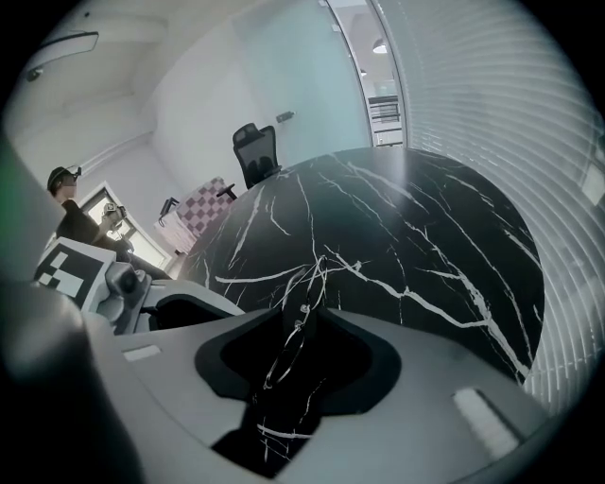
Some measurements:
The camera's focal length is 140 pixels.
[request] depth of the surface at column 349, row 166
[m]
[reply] Around 0.394 m.
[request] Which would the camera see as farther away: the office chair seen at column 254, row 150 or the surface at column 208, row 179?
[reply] The surface at column 208, row 179.
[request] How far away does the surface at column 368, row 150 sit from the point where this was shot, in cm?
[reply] Around 45.5 cm.
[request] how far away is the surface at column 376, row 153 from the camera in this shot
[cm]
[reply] Around 41.1 cm.
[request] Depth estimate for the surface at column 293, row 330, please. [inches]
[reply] Around 5.5 in.
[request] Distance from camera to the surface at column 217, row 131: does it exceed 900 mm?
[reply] Yes.
